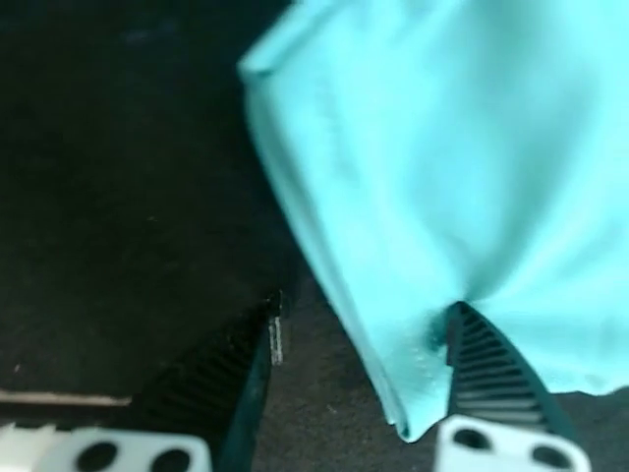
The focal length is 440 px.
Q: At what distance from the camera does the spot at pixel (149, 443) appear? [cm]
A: 7.4 cm.
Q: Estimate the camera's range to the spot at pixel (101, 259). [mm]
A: 134 mm.
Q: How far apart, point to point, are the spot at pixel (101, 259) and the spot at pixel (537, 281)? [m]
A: 0.132 m.
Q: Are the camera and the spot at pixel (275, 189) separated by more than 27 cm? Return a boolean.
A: False
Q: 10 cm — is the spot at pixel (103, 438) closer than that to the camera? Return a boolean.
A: True
